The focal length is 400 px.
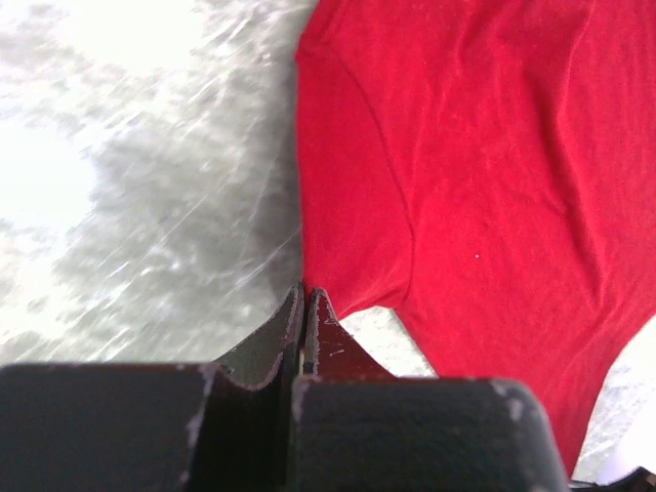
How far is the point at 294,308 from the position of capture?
0.12 metres

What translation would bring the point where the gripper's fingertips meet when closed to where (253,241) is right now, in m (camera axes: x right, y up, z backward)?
(-0.046, 0.023, -0.140)

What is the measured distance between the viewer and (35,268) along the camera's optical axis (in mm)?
238

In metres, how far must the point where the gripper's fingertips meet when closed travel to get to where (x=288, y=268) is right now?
0.16

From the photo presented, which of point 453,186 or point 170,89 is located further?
point 453,186

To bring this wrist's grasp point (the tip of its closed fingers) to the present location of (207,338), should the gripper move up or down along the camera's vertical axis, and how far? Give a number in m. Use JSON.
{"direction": "down", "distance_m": 0.050}

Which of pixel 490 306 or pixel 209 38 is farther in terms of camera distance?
pixel 490 306

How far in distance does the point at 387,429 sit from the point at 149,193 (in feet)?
0.83

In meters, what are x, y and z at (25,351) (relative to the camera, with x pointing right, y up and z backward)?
(-0.191, -0.065, -0.251)

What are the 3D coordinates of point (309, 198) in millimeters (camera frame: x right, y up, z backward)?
(-13, 37, -293)

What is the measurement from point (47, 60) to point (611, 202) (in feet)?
1.63

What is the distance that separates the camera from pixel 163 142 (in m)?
0.24

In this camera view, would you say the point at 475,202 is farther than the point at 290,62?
Yes

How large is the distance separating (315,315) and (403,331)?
28.8cm

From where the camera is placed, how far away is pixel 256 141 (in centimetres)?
26.6

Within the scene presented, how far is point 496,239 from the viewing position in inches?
14.85

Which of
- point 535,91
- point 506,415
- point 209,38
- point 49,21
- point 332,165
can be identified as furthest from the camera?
point 535,91

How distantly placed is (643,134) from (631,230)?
107mm

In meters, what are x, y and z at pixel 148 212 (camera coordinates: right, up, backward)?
(-0.113, 0.023, -0.253)

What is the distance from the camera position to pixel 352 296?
32.2 cm

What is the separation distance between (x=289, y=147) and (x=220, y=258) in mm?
92

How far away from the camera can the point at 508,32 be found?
1.001ft

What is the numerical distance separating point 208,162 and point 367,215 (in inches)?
4.91

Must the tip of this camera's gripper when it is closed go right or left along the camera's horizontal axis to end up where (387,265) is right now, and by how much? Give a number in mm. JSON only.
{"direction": "right", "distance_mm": 57}

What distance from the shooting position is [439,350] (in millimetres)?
399

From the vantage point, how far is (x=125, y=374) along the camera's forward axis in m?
0.03

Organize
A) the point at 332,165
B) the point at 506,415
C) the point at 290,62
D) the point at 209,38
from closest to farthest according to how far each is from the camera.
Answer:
the point at 506,415 < the point at 209,38 < the point at 290,62 < the point at 332,165
